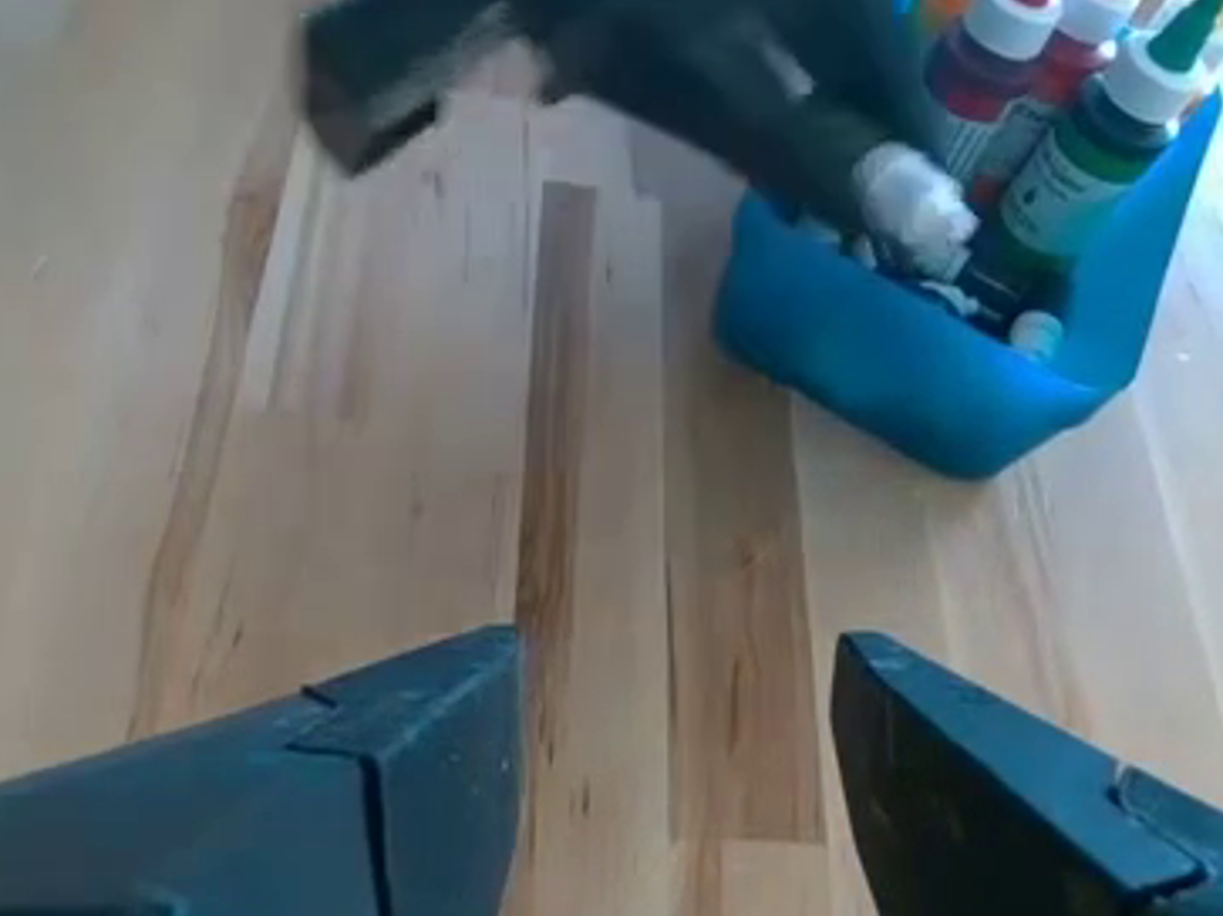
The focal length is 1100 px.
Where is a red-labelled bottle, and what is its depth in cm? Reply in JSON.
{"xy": [985, 52], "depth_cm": 35.2}
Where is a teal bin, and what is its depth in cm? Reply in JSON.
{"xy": [833, 328], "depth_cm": 33.7}
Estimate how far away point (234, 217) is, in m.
0.362
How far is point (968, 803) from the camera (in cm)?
7.6
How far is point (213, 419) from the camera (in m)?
0.323
